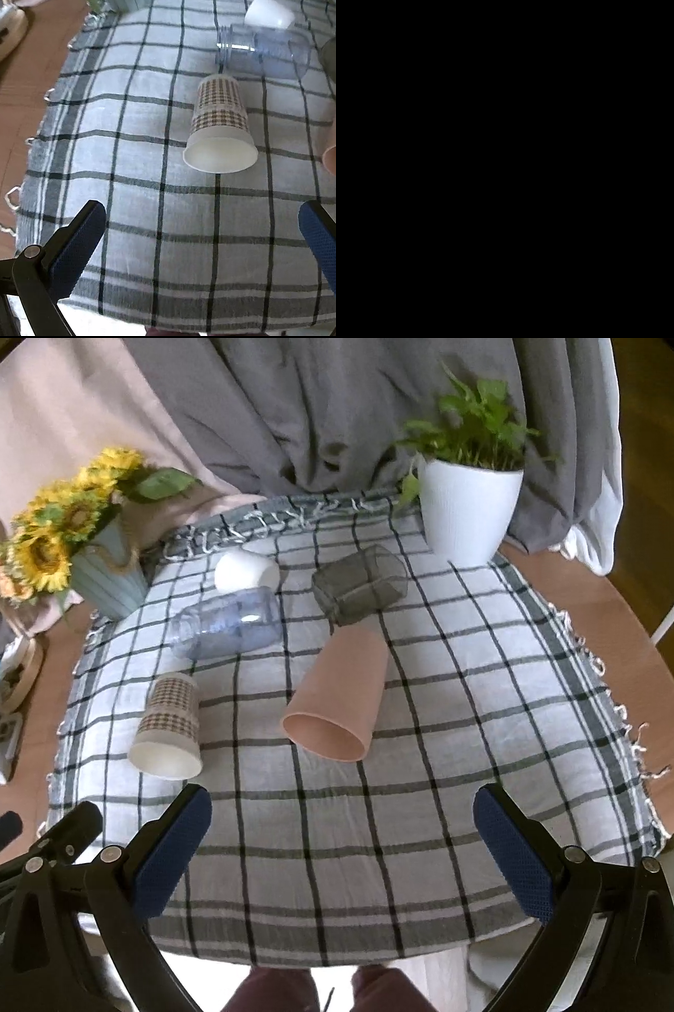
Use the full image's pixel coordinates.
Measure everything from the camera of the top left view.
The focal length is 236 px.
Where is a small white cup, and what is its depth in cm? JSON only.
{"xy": [268, 11], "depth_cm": 30.8}
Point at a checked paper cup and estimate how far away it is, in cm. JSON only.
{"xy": [221, 124], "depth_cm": 21.1}
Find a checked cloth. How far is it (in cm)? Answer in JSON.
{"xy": [144, 189], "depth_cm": 24.7}
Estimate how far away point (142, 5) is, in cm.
38.1
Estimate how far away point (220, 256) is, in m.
0.220
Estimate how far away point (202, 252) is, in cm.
22.1
